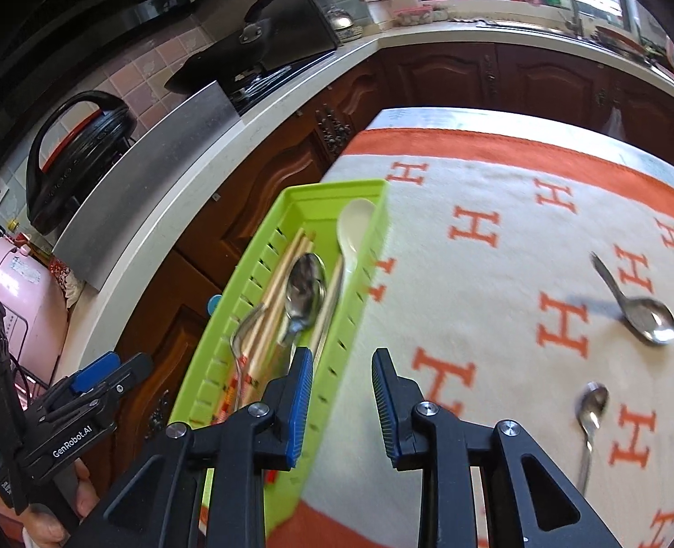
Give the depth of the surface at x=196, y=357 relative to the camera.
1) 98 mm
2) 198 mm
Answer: 2)
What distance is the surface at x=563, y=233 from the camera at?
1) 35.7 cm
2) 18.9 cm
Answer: 2)
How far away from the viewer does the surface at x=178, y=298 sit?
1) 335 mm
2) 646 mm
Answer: 1)
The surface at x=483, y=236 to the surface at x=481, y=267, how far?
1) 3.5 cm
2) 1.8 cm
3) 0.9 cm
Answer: 1)
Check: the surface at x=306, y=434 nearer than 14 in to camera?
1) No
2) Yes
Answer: 2)
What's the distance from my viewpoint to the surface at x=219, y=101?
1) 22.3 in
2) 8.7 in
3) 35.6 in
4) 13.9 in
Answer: 4)
